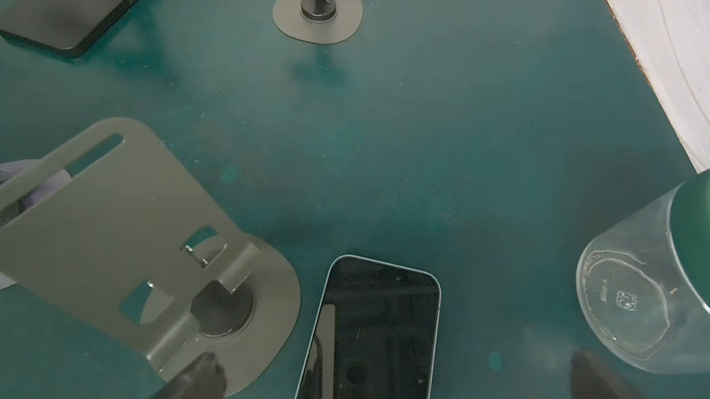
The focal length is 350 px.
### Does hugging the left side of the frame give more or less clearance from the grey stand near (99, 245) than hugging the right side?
less

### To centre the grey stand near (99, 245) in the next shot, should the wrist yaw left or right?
left

